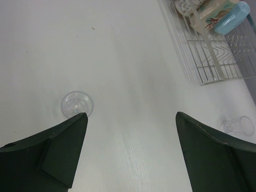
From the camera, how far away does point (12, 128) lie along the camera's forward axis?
1.055 ft

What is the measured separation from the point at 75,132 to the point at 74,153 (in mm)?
16

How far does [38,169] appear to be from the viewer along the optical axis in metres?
0.073

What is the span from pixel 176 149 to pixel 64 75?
1.209 feet

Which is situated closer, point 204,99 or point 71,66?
point 71,66

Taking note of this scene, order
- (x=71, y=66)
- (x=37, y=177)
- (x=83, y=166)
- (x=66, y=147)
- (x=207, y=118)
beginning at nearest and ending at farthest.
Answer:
(x=37, y=177) < (x=66, y=147) < (x=83, y=166) < (x=71, y=66) < (x=207, y=118)

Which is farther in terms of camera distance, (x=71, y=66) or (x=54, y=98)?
(x=71, y=66)

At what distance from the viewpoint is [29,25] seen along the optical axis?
0.396 meters

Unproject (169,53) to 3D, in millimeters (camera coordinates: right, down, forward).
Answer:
(140, -153, 550)

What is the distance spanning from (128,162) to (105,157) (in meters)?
0.059

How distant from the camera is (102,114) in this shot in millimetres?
399

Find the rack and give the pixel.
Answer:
[212, 64]

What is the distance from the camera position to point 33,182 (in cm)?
7.2

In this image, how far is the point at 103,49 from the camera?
455mm

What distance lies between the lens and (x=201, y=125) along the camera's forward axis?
0.106 metres

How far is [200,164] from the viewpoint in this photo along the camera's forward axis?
9.5 cm

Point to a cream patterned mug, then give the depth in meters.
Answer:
(208, 13), 0.534 meters

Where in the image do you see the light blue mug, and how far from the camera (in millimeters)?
(232, 18), 582 millimeters

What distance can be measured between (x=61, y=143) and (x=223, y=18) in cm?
72.7

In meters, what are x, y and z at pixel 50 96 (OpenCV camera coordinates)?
(-0.188, 0.002, 0.366)
